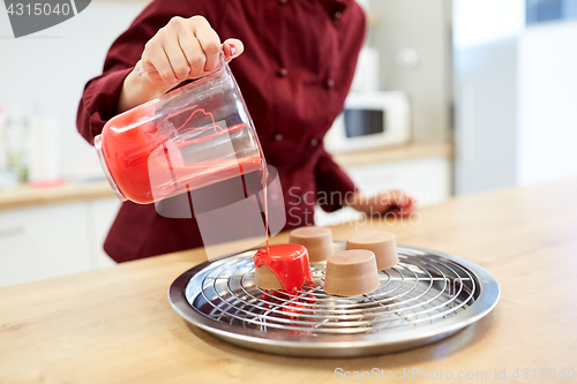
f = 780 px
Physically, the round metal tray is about 0.340 meters in length.
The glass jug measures 0.108 meters across.
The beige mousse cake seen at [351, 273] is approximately 0.058 meters in width.
